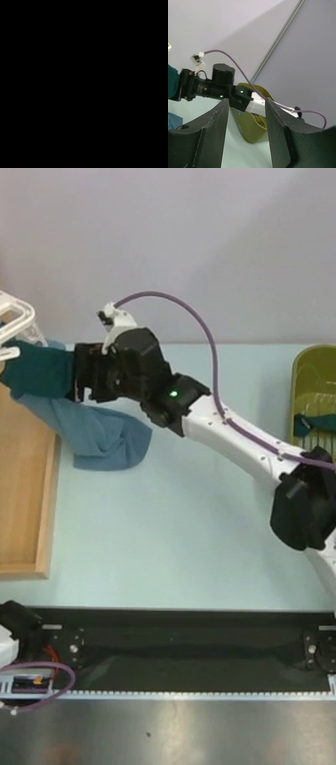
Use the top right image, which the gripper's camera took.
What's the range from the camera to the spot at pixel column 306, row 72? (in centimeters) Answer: It's 97.5 cm away.
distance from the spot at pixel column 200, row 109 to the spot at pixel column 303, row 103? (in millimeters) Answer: Roughly 682 mm in a straight line.
